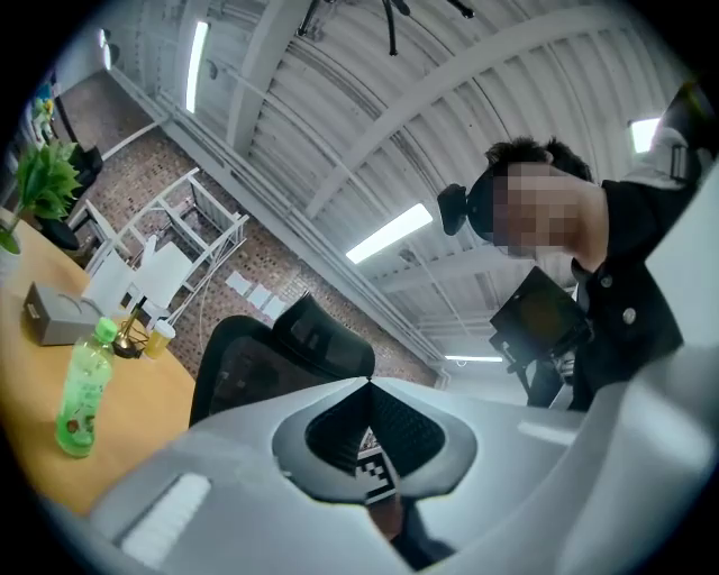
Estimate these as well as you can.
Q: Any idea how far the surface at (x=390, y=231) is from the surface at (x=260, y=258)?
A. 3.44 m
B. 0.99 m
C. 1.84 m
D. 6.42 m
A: C
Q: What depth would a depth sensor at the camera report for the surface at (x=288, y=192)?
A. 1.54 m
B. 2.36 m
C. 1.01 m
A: B
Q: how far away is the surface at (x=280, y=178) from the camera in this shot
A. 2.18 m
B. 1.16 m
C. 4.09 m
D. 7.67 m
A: A
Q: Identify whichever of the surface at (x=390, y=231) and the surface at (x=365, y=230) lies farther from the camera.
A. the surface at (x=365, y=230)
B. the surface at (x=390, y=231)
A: A
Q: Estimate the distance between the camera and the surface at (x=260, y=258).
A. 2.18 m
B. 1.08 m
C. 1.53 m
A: A
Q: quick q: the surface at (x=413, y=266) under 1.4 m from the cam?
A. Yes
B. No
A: B
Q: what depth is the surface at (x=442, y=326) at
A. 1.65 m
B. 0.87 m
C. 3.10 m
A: C
